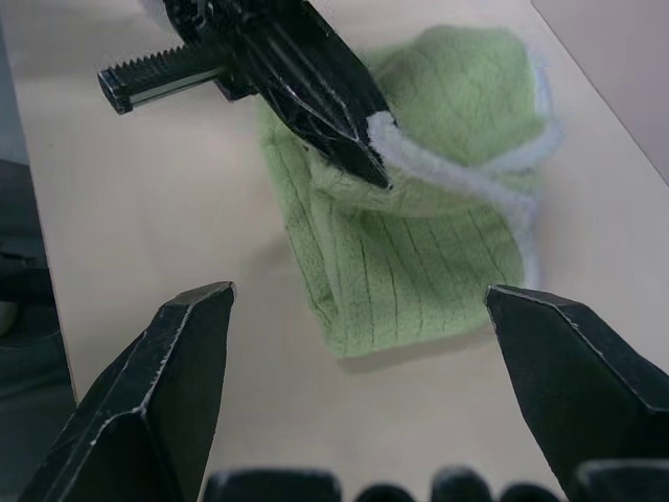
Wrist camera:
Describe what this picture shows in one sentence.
A black robotic gripper is holding the edge of a partly folded light green cloth on a pale tabletop, with two dark gripper jaws in the foreground.
Which is the far one, the towel near column 419, row 263 or point column 326, row 177?
the towel near column 419, row 263
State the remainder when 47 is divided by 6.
The remainder is 5
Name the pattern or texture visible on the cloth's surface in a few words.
Ribbed, with parallel lines
Which of point column 134, row 212 and point column 140, row 337 is at the greater distance from the camera?
point column 134, row 212
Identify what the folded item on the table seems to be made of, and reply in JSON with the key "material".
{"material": "fabric"}
